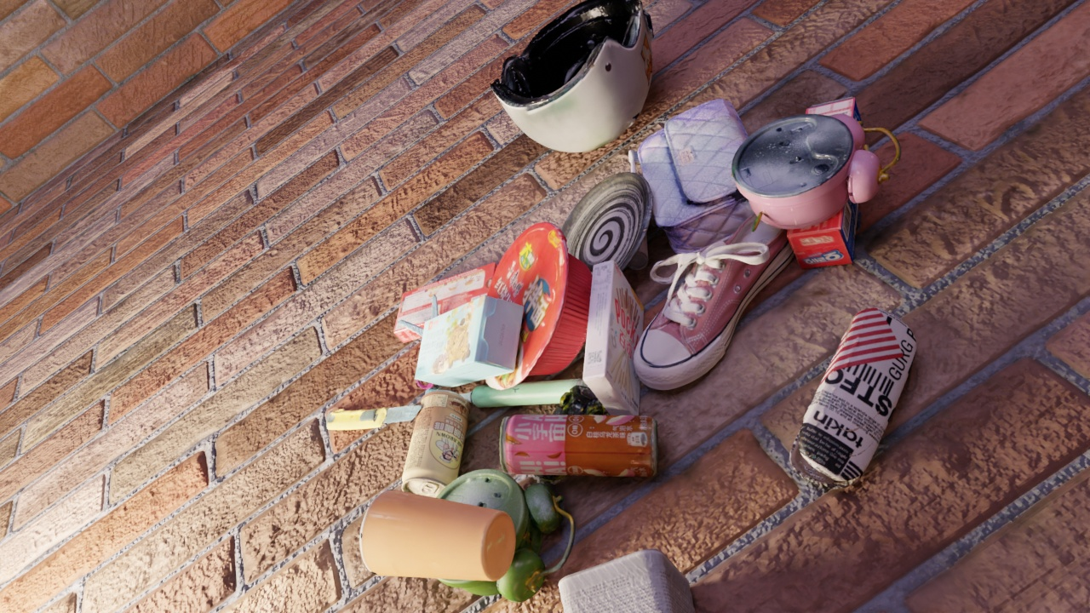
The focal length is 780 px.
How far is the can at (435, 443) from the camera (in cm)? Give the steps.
Edges: (447, 389), (426, 496)
Real size across the line of sight: about 12.1 cm
Size in the image = sqrt((447 - 426)^2 + (496 - 389)^2) = 109 px
Distance = focal length * real size / size in the image = 780 * 12.1 / 109 = 86.6 cm
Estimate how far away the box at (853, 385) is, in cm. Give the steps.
Edges: (898, 319), (817, 481)
Real size across the line of sight: about 15.7 cm
Size in the image = sqrt((898 - 817)^2 + (481 - 319)^2) = 181 px
Distance = focal length * real size / size in the image = 780 * 15.7 / 181 = 67.7 cm
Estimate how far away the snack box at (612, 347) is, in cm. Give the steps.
Edges: (615, 263), (609, 412)
Real size across the line of sight: about 15.7 cm
Size in the image = sqrt((615 - 609)^2 + (412 - 263)^2) = 149 px
Distance = focal length * real size / size in the image = 780 * 15.7 / 149 = 82.2 cm
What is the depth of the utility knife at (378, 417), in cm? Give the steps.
Edges: (326, 421), (416, 415)
Real size across the line of sight: about 11.0 cm
Size in the image = sqrt((416 - 326)^2 + (421 - 415)^2) = 90 px
Distance = focal length * real size / size in the image = 780 * 11.0 / 90 = 95.3 cm
